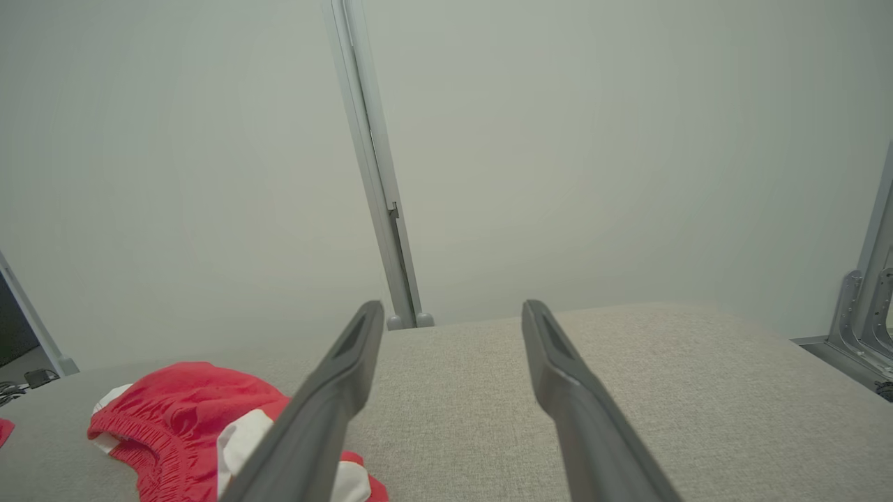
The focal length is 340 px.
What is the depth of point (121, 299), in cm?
82.9
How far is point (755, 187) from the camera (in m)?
0.651
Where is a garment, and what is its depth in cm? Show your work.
Location: (181, 397)
Endpoints: (138, 479), (217, 367)
Size in pixels = √((217 - 138)² + (479 - 367)²) = 137 px
Real size ≈ 11.5 cm
Distance = focal length · real size / size in pixels = 340 · 11.5 / 137 = 28.5 cm
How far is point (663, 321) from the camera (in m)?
0.410
